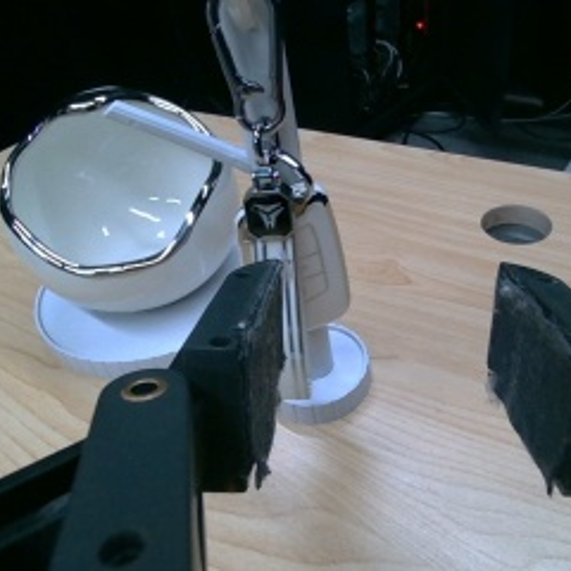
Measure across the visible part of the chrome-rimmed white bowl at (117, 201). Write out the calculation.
True span ≈ 12.8 cm
Opposite edges: (54, 115), (189, 291)
Apparent span = √((189 − 54)² + (291 − 115)²) = 222 px
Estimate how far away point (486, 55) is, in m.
1.539
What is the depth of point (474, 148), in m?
1.800
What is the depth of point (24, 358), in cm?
32.5
